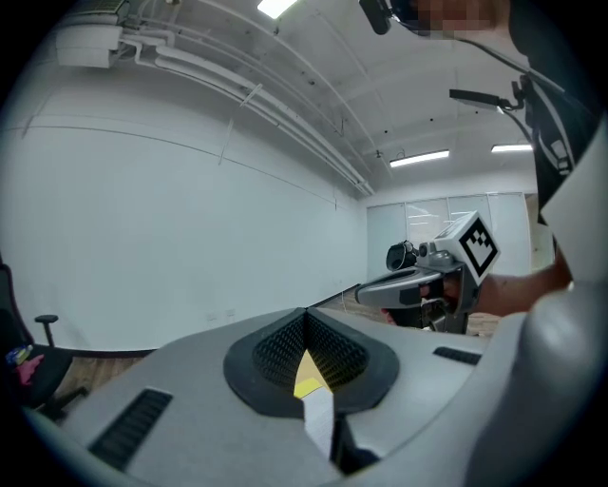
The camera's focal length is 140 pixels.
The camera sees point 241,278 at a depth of 1.60 m.
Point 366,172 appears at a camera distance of 3.89 m.
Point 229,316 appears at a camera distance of 1.45 m.
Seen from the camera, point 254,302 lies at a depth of 1.69 m.
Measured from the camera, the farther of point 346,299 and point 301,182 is point 346,299.
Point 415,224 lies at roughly 3.15 m from the camera.
